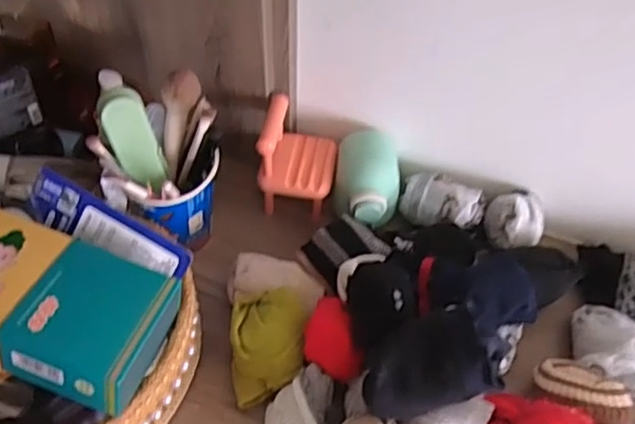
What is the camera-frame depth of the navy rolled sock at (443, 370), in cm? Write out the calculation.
Edges: (362, 398), (506, 350)
Actual size across the line of sight ≈ 11.2 cm
Size in pixels = sqrt((506 - 362)^2 + (398 - 350)^2) = 152 px
Focal length ≈ 630 px
Depth = focal length * actual size / size in pixels = 630 * 11.2 / 152 = 46.4 cm
